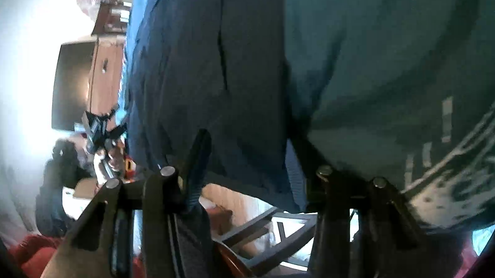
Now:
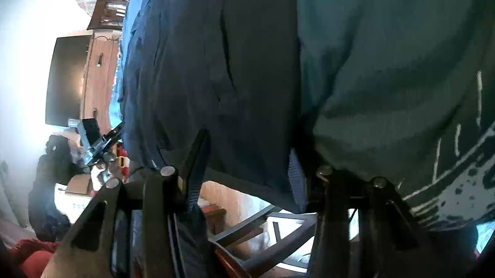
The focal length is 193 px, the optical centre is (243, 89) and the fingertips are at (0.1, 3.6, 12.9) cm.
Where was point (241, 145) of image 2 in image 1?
[239, 147]
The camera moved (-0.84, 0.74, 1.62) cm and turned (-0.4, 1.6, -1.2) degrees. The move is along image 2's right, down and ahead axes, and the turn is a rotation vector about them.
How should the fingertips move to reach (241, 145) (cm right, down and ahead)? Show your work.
Same point in image 1: (239, 147)
Lens distortion: small
Without the rotation = (239, 147) rotated by (0.4, -1.6, 1.2) degrees = (232, 145)
Disparity in x = 232 - 241 = -9 px, too small to triangulate
Depth by eye ~ 13.9 cm
Right of the camera ~ -0.1 cm
Down from the camera ~ 4.2 cm
From the fingertips = (right, down, depth) - fingertips = (-0.1, 4.2, 13.9) - (0.1, 3.6, 12.9) = (-0.2, 0.6, 1.0) cm
Would closing now pinch that exact spot? maybe
